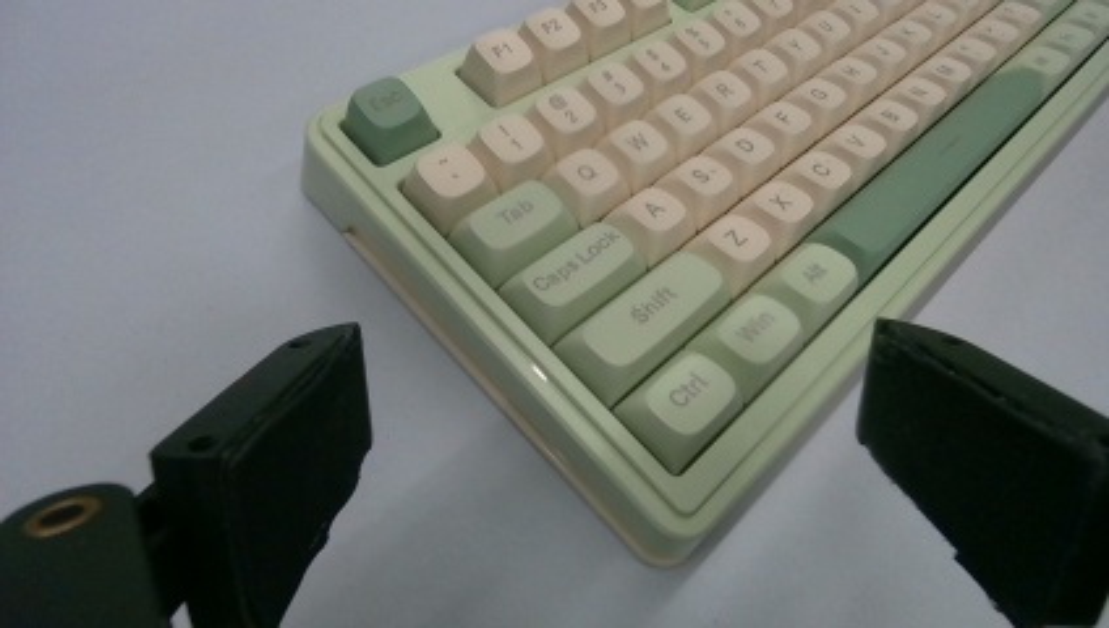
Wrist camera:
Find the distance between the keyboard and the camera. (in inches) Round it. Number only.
6

